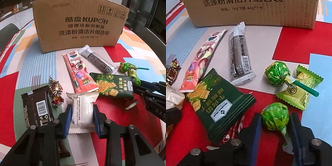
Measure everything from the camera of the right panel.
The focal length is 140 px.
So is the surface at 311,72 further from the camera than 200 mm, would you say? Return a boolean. False
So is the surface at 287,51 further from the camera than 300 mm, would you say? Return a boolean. False
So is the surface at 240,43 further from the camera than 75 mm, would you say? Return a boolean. True
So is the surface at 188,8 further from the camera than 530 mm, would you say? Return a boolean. False
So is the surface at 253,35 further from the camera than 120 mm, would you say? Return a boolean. True
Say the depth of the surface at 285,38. Approx. 184 mm
